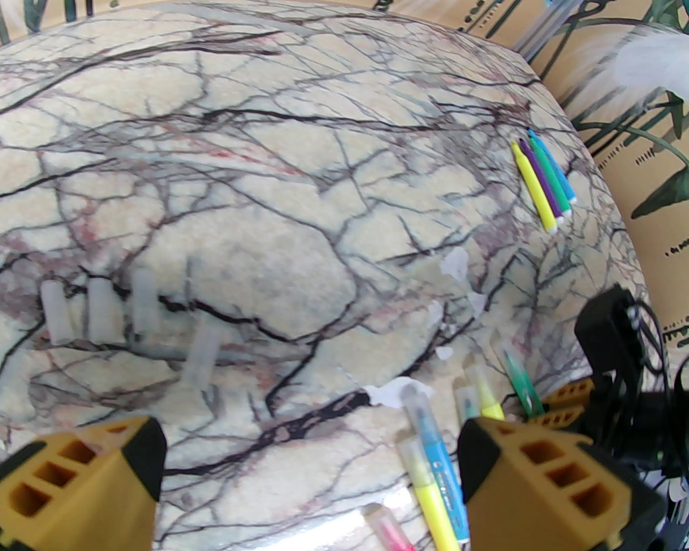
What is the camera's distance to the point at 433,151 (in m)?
0.316

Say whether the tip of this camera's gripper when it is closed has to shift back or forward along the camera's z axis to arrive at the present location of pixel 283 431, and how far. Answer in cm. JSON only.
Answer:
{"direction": "forward", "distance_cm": 9.9}

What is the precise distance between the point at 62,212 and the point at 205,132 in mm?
120

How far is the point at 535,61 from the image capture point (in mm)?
583

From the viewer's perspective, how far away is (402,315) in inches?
9.53

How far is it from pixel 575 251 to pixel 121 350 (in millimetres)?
470

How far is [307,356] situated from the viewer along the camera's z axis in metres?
0.212

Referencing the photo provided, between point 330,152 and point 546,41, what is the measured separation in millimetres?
697

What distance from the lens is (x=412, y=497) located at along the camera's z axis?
195 millimetres

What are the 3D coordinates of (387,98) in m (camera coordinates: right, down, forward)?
(0.075, -0.165, 0.326)

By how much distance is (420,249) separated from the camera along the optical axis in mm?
267

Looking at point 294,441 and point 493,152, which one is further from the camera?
point 493,152

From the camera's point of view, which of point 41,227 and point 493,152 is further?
point 493,152

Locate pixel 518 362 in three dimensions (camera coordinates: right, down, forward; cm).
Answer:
(17.6, 8.4, 26.0)

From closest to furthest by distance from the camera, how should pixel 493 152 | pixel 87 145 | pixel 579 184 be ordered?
pixel 87 145 < pixel 493 152 < pixel 579 184

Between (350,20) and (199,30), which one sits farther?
(350,20)

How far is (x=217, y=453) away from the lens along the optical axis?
17.5cm

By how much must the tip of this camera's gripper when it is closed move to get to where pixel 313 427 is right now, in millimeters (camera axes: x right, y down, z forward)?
(5, 50, 105)

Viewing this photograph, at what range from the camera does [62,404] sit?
0.154 meters

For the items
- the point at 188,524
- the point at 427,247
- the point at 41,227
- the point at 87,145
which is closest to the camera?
the point at 188,524

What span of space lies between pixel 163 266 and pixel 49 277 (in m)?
0.079

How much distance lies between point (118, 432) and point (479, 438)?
95 mm

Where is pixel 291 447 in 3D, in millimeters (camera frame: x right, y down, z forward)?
(-12, 106, 188)

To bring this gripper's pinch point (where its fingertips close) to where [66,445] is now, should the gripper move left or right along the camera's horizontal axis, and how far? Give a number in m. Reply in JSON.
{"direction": "left", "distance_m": 0.056}

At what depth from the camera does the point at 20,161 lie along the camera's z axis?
7.50 inches

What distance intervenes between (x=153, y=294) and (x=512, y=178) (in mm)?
370

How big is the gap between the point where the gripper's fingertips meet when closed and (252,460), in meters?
0.113
